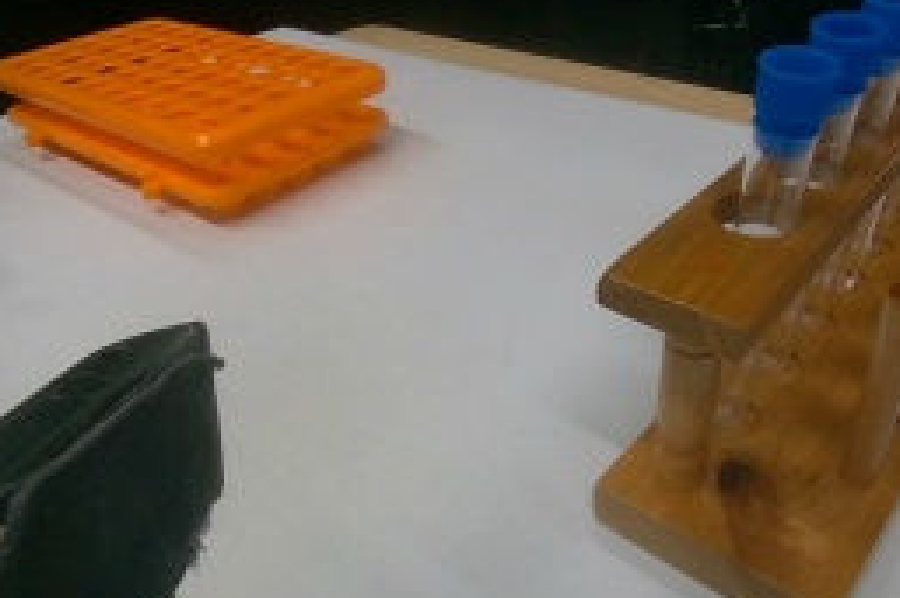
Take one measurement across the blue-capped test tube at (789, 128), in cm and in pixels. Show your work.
Real size ≈ 4.2 cm
Edges: (773, 234), (802, 48)
Apparent size = √((802 - 773)² + (234 - 48)²) = 188 px
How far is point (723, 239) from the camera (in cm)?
17.6
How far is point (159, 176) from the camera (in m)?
0.386
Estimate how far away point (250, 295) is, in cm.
32.7
